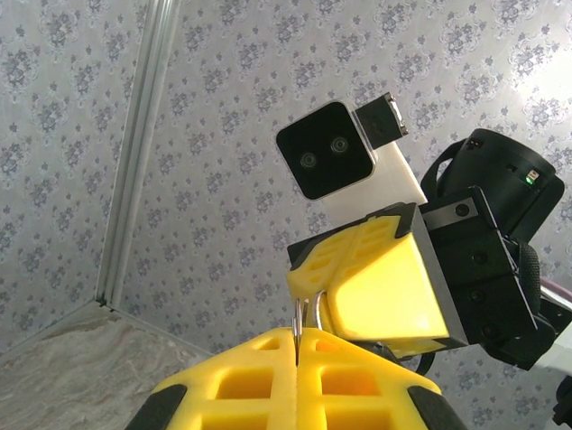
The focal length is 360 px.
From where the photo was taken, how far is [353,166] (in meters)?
0.179

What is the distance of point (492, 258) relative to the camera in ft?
0.498

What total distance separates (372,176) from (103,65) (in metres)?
0.614

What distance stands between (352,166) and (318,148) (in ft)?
0.064

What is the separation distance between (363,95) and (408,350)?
587 mm

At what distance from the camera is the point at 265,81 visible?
676 mm

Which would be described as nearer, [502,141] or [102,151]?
[502,141]

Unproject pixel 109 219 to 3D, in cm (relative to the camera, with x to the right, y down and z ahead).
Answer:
(-39.5, 1.1, 79.6)

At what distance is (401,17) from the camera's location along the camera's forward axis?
1.945 ft

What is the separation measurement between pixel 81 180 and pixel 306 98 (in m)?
0.453

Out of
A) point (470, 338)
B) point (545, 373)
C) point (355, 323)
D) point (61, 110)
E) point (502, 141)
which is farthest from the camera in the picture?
point (545, 373)

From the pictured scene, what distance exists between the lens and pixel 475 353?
693 millimetres

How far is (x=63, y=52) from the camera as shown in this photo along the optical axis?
538 millimetres

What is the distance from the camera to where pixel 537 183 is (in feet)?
0.698

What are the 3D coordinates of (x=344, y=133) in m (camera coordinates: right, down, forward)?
(0.029, -0.040, 0.174)

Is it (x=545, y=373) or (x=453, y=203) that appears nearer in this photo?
(x=453, y=203)

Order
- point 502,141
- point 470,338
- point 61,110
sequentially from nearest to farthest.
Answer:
point 470,338
point 502,141
point 61,110

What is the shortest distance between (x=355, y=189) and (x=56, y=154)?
1.938 ft

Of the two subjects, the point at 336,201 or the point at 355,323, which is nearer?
the point at 355,323

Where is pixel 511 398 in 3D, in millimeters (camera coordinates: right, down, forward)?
(454, 370, 698)

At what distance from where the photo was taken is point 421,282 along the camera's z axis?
110 millimetres

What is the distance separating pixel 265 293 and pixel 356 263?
0.693 meters

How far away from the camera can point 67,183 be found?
642mm
